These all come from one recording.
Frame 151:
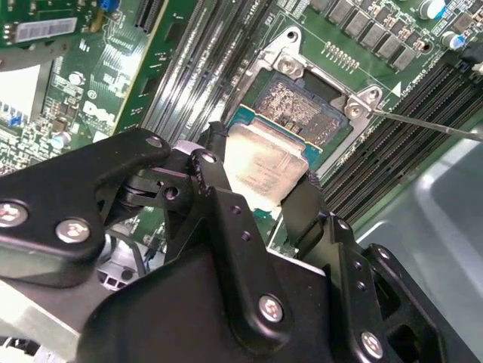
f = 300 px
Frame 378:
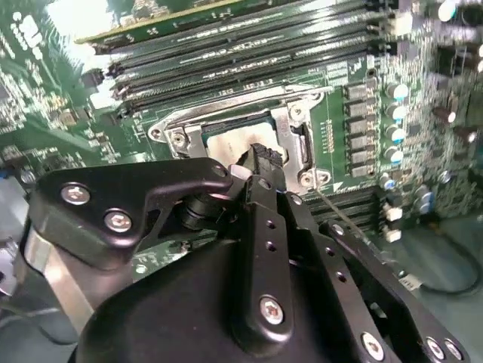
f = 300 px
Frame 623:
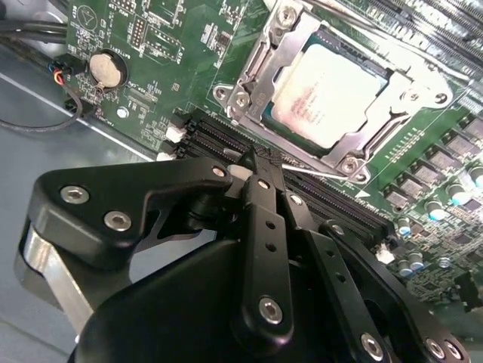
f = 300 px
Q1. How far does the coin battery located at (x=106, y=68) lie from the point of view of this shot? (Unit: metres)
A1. 0.172m

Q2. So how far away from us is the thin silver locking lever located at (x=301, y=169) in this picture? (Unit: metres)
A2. 0.181m

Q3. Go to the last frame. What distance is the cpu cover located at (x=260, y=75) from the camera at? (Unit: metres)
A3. 0.150m

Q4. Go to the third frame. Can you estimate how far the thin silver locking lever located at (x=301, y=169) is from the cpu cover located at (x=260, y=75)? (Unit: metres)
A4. 0.061m

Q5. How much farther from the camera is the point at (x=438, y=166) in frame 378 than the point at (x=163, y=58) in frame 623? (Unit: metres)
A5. 0.033m

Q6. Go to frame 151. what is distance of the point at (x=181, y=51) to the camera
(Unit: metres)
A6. 0.159m

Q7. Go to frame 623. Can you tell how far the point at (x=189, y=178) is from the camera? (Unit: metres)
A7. 0.098m

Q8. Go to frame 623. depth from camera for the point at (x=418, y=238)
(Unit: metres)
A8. 0.189m

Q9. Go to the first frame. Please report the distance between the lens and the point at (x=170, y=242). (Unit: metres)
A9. 0.102m

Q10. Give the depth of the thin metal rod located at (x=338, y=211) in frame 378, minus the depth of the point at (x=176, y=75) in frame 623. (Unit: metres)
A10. 0.040m

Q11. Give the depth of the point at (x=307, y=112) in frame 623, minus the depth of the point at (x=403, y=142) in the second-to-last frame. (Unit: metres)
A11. -0.034m

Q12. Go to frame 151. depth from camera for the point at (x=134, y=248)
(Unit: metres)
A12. 0.226m

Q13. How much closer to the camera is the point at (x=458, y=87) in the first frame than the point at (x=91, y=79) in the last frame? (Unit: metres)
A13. 0.026m

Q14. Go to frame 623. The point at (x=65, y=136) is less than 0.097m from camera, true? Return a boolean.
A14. False

